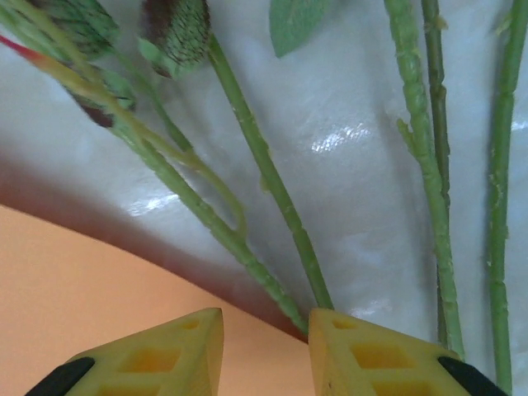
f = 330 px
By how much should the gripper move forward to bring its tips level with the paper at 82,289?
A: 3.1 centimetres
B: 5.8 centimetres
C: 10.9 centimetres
A

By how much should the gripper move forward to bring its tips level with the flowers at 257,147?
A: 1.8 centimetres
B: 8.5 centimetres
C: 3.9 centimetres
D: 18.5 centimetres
C

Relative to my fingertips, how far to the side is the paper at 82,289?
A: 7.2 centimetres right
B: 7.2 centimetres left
B

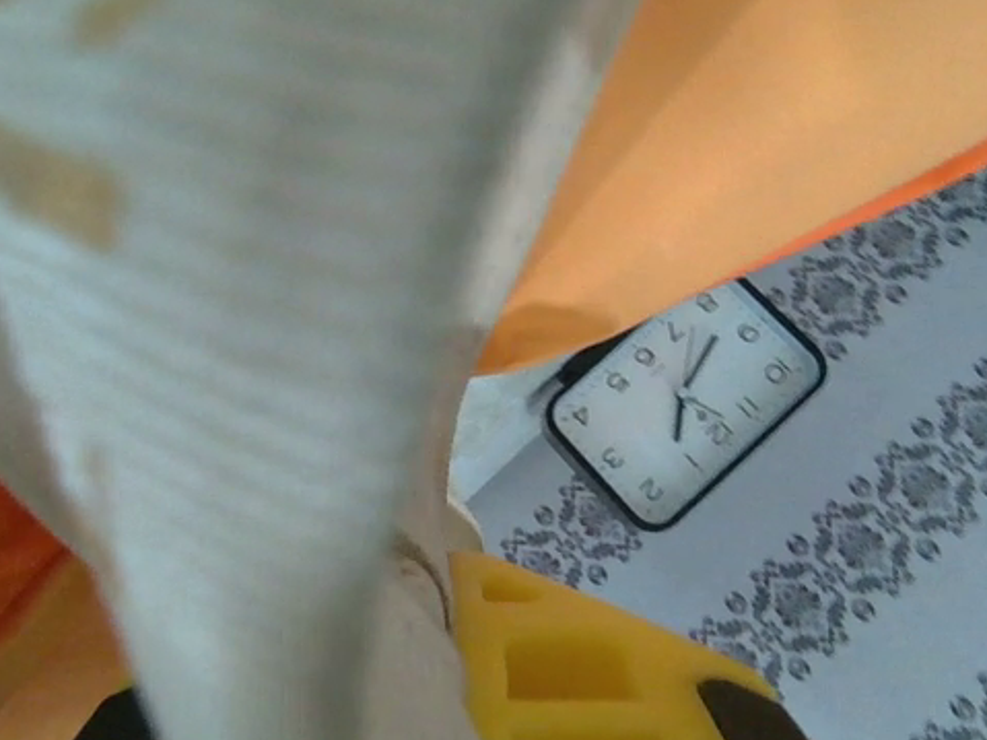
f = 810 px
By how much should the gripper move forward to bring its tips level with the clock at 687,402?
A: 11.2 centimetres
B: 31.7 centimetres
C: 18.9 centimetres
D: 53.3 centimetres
B

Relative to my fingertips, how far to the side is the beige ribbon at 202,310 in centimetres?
1.4 centimetres left.

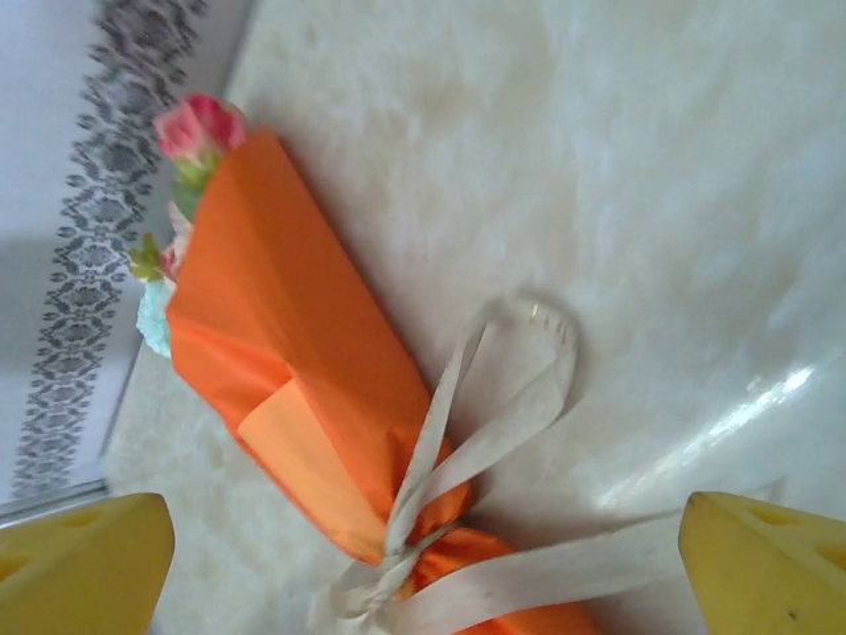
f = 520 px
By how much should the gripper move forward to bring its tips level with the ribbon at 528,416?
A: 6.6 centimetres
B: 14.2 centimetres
B

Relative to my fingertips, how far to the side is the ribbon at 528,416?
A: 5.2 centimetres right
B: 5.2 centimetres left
A

